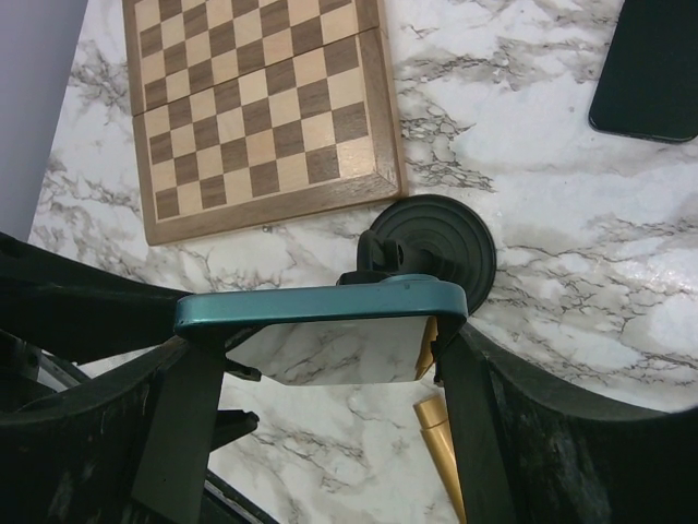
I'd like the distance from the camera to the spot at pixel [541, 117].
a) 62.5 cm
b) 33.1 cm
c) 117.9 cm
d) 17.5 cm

b

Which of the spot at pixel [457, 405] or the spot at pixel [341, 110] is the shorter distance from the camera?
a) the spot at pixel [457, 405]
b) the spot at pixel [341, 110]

a

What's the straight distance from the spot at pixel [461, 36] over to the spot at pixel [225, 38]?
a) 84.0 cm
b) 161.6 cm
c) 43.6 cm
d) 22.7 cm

d

